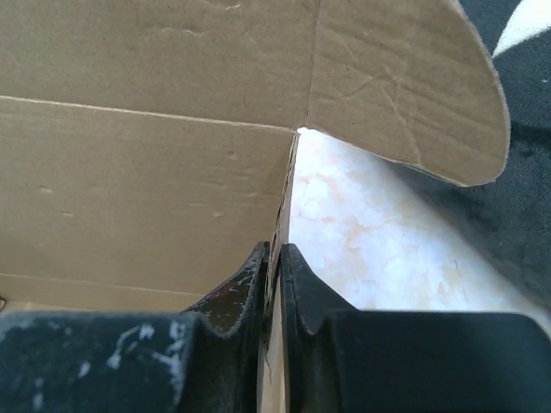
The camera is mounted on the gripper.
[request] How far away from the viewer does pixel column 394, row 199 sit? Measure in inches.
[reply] ~16.3 inches.
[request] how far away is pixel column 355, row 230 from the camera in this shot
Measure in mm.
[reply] ~390 millimeters.
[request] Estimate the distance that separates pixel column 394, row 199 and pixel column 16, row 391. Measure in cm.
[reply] ~41.5 centimeters.
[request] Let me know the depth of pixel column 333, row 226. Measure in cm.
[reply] ~39.1 centimeters.
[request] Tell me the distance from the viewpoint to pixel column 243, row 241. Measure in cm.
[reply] ~18.8 centimeters.
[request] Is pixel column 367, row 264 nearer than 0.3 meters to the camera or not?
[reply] No.
